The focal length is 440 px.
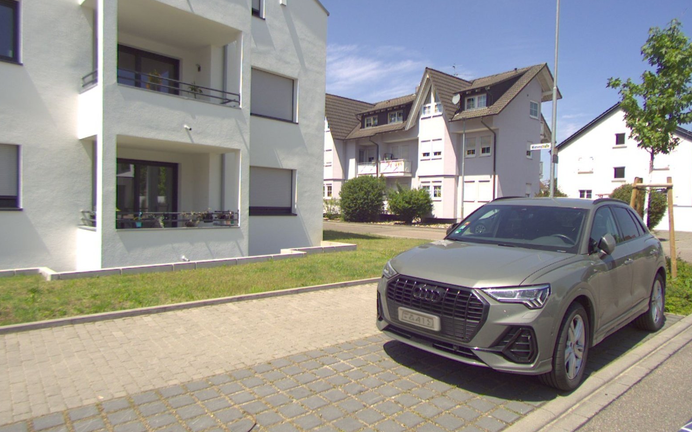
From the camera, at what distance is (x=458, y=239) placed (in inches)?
182

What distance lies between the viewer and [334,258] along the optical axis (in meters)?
10.5

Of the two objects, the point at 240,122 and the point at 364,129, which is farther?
the point at 364,129

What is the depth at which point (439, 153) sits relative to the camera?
30.5 m

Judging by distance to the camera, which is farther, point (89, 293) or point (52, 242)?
point (52, 242)

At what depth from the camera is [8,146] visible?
29.4ft

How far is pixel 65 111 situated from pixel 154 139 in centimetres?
193

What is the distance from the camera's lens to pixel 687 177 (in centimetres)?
3463

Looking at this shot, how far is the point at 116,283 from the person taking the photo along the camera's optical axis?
731 centimetres

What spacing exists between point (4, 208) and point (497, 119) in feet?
84.0

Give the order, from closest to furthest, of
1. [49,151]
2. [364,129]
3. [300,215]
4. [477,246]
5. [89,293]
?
[477,246] → [89,293] → [49,151] → [300,215] → [364,129]

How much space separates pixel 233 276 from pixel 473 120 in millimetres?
24035

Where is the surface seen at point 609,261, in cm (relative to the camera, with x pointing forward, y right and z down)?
(426, 254, 43)

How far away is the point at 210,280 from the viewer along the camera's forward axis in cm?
769

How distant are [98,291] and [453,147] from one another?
26.4 metres

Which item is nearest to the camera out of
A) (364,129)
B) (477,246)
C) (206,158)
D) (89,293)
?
(477,246)

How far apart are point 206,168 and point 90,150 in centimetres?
298

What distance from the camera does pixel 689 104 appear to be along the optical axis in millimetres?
7465

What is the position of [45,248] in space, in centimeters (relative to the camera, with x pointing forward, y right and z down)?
(931, -641, 66)

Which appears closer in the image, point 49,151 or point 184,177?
point 49,151

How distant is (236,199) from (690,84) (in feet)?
31.2

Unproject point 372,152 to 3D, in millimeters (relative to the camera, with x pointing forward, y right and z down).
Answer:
(36992, 2235, -5124)

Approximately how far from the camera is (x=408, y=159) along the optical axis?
111ft
